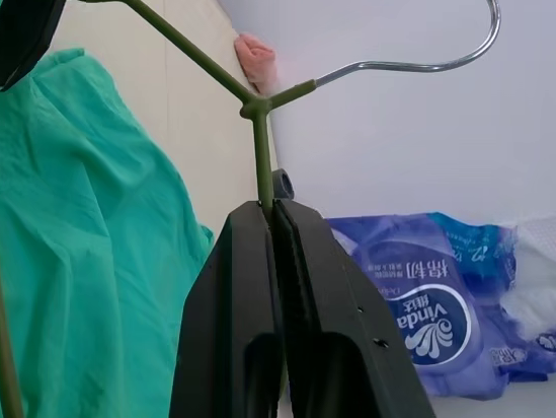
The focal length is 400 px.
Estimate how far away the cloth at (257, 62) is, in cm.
78.9
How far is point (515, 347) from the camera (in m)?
0.502
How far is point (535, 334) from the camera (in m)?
0.506
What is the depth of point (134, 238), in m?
0.309
